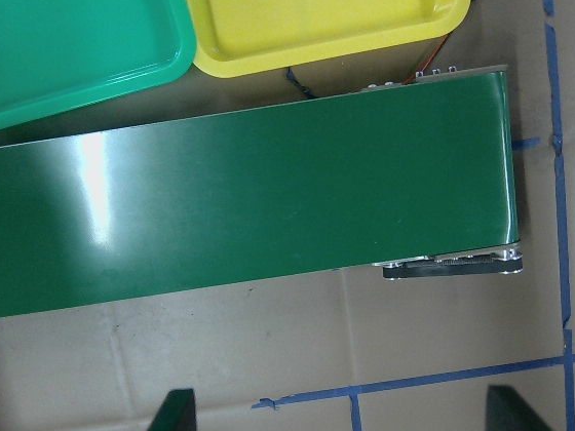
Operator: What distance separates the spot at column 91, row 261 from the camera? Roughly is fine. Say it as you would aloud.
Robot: Four hundred twenty-three millimetres.
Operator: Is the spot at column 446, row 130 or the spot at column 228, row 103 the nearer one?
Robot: The spot at column 446, row 130.
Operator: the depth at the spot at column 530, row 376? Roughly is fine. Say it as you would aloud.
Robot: Five hundred nine millimetres.
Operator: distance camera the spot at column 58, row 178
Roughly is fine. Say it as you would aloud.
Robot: Four hundred thirteen millimetres.
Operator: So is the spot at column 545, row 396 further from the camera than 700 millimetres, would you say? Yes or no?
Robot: No.
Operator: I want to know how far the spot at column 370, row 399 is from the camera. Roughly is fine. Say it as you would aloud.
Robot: Five hundred sixteen millimetres.
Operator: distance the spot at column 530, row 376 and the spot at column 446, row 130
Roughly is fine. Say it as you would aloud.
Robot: Three hundred three millimetres.
